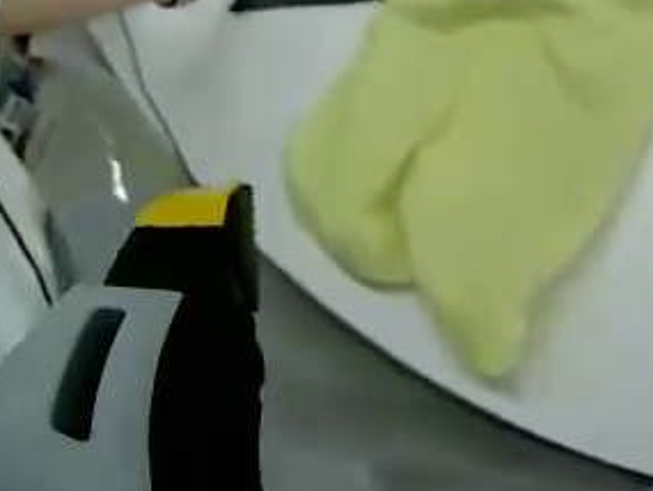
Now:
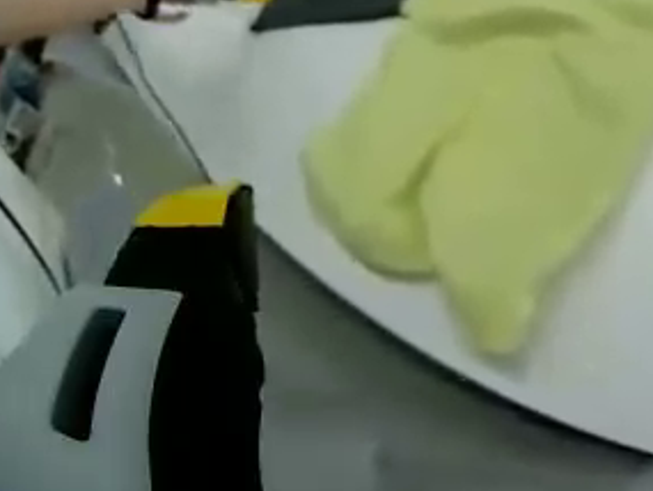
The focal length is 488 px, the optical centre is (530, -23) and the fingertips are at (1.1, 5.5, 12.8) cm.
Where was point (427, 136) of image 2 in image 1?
[409, 132]
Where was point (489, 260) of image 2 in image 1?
[475, 270]
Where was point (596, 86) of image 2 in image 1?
[588, 75]
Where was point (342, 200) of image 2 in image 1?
[320, 204]
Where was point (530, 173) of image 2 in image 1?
[517, 174]
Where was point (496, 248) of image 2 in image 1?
[481, 261]
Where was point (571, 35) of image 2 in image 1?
[560, 20]
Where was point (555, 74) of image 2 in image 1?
[544, 62]
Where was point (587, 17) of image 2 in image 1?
out of view
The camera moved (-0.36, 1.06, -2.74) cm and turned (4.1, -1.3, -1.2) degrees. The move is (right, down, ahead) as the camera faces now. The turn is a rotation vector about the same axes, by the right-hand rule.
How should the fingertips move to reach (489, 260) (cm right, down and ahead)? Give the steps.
Same point in image 1: (475, 270)
Lens distortion: too large to triangulate
Depth by eye ≈ 23.0 cm
Right of the camera ≈ -2.2 cm
Down from the camera ≈ 15.2 cm
From the fingertips = (right, down, depth) - fingertips = (-2.2, 15.2, 23.0) - (1.1, 5.5, 12.8) = (-3.3, 9.7, 10.2) cm
Between the fingers? no
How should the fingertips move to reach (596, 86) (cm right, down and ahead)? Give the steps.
Same point in image 1: (588, 75)
Lens distortion: small
Corrected for the turn = (588, 75) rotated by (-4.1, 1.3, 1.2) degrees = (598, 114)
Shift in y = 114 - 86 = 28 px
Pixels from centre = 114 - (-23) = 137 px
Depth = (focal length · move down - pixels from centre · move ahead) / shift = (488 · 1.06 - 137 · (-2.74)) / 28 = (517.28 - (-375.38)) / 28 = 892.66 / 28 = 31.9 cm
Right of the camera ≈ 4.5 cm
Down from the camera ≈ 7.3 cm
From the fingertips = (right, down, depth) - fingertips = (4.5, 7.3, 31.9) - (1.1, 5.5, 12.8) = (3.4, 1.8, 19.1) cm
Between the fingers? no
